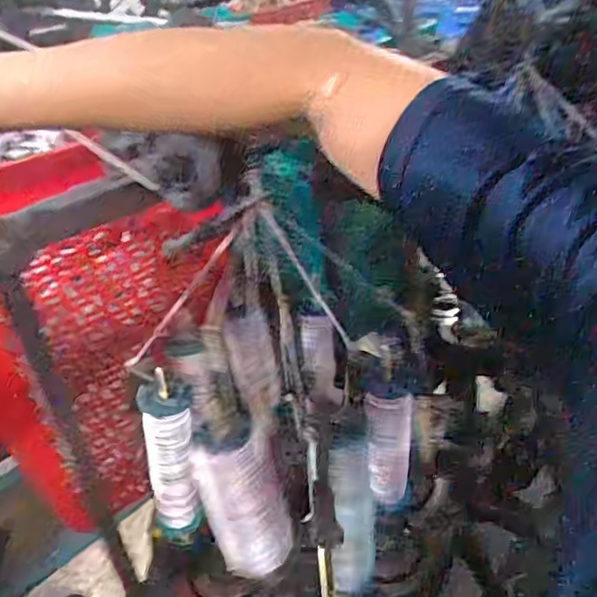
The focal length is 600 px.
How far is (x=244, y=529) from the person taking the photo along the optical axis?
1.567 feet

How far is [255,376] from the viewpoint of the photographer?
2.211 ft

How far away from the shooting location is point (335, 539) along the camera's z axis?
1.514ft

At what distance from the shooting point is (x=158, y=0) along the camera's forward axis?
65.01 inches

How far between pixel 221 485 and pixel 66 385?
0.300 meters

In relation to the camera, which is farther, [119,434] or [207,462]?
[119,434]

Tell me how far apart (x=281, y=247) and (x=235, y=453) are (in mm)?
165

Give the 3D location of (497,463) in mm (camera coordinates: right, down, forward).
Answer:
(203, 168, 610)

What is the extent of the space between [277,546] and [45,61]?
389 mm

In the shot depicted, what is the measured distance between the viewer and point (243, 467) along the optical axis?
17.80 inches

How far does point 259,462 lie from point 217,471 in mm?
32

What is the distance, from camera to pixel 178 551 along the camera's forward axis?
0.599 m

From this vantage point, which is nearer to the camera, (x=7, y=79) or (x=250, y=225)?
(x=7, y=79)

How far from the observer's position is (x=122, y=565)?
1.916 ft

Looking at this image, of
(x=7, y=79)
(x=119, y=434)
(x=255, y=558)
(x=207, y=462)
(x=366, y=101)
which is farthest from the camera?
(x=119, y=434)

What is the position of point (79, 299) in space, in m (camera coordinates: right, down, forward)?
(-0.229, 0.001, 0.626)

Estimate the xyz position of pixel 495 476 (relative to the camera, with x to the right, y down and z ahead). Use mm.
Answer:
(200, 181, 609)

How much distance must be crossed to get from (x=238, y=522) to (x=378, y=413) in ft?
0.466

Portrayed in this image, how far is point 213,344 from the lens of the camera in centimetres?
56.7

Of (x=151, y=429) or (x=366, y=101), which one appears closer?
(x=366, y=101)

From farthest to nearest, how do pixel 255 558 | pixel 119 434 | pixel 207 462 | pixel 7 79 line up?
1. pixel 119 434
2. pixel 255 558
3. pixel 207 462
4. pixel 7 79

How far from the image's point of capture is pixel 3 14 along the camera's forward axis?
0.532 meters

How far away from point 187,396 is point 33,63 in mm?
288
